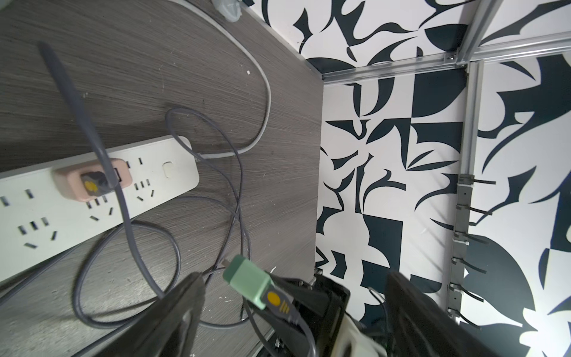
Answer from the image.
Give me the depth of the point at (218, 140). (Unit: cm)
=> 35.9
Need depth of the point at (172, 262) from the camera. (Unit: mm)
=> 303
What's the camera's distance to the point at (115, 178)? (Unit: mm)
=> 171
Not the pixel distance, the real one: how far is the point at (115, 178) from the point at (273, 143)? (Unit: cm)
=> 35.8
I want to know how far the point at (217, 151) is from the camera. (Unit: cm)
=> 35.9
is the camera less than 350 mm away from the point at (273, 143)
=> No.
